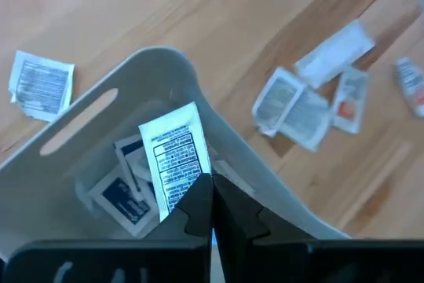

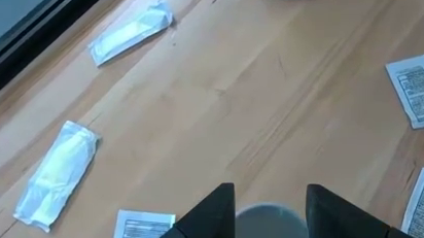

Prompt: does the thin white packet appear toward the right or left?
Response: left

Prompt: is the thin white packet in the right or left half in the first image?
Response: right

